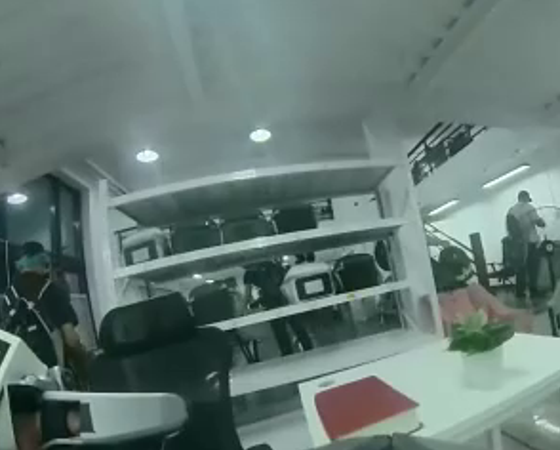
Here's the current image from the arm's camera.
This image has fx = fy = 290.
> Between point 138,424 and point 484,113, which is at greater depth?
Farther: point 484,113
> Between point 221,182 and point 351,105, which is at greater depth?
Farther: point 351,105
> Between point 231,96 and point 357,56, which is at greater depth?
Farther: point 231,96
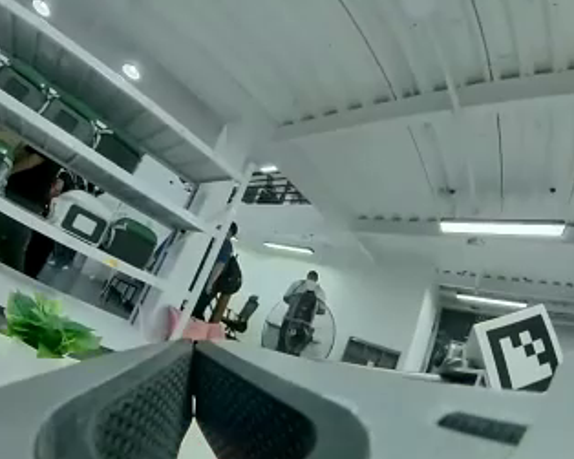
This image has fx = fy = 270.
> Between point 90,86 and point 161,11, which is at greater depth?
Farther: point 161,11
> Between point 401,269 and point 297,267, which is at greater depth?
Farther: point 297,267
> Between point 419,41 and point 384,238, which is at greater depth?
Farther: point 384,238
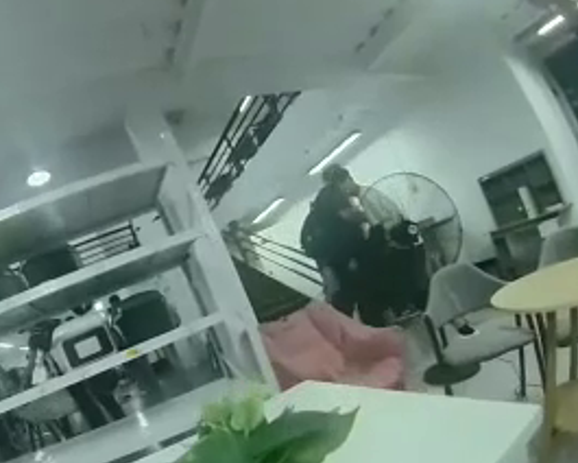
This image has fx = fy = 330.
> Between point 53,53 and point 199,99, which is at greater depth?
Farther: point 199,99
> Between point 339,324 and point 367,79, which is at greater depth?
Farther: point 367,79
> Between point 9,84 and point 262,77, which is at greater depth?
Farther: point 262,77
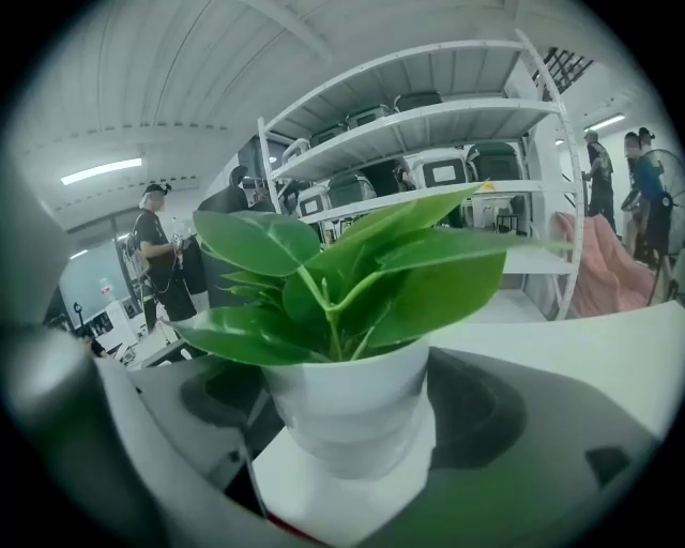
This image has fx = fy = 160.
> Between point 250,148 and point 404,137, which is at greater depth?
Farther: point 250,148
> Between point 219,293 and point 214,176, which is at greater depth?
Farther: point 214,176
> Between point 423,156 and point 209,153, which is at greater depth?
Farther: point 209,153
